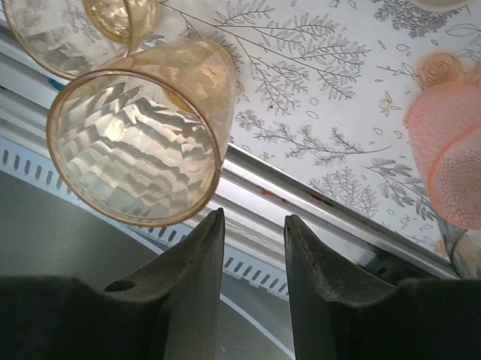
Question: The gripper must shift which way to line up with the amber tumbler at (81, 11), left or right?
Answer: Left

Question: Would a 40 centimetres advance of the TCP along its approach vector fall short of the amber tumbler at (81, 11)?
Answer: No

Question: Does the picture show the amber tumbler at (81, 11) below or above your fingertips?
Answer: Above

